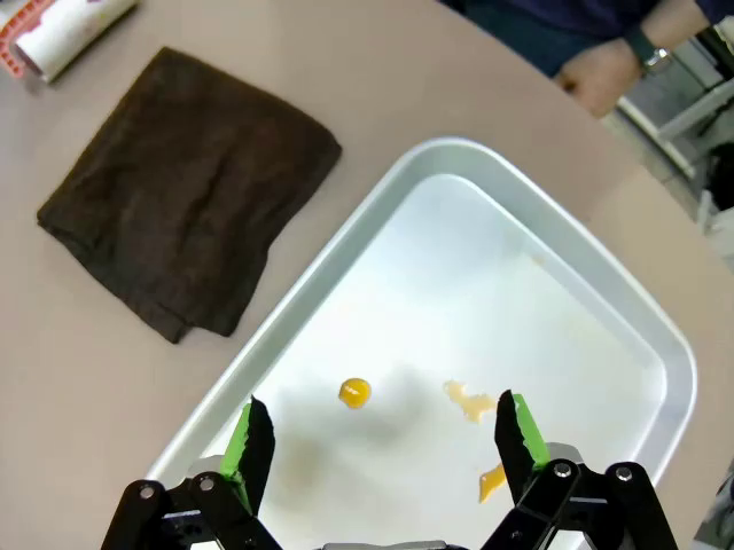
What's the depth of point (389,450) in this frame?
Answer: 24.2 cm.
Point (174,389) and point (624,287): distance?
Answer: 31.3 cm.
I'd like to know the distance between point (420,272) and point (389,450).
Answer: 11.3 cm.
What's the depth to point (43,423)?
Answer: 21.3 cm.
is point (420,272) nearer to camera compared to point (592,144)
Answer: Yep.
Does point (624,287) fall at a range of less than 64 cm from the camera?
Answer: Yep.
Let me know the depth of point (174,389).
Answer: 23.3 cm.
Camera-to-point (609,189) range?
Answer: 30.5 cm.
